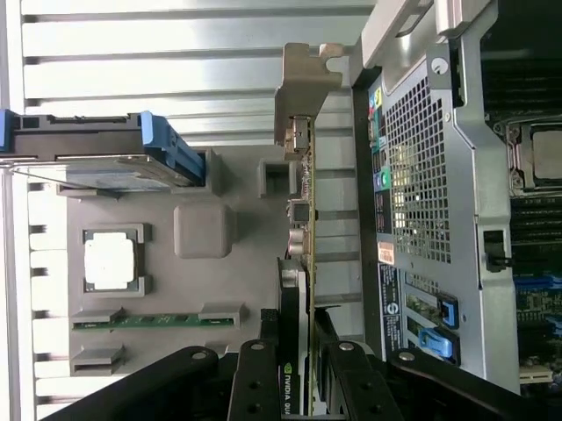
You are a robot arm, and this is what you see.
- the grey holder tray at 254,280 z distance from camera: 32.6 cm
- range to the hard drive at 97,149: 17.2 cm
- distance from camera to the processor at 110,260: 30.3 cm
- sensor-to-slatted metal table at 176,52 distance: 33.3 cm
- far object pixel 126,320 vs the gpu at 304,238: Pixel 126,320
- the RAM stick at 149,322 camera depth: 30.1 cm
